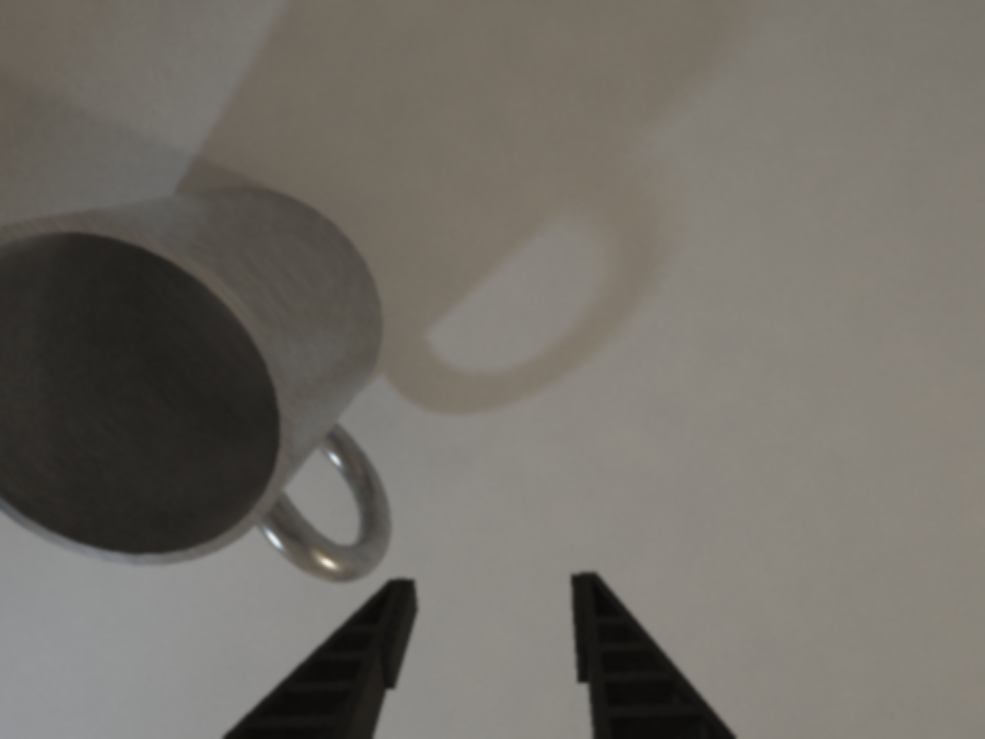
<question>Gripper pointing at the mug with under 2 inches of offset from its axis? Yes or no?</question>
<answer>No.</answer>
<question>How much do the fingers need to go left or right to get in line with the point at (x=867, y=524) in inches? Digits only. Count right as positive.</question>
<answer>4.9</answer>
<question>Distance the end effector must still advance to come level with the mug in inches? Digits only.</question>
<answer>4.6</answer>
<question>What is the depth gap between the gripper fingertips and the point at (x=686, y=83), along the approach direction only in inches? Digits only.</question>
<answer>4.5</answer>
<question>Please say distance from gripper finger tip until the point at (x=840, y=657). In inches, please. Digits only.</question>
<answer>8.2</answer>
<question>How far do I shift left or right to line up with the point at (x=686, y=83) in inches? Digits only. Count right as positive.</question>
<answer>1.9</answer>
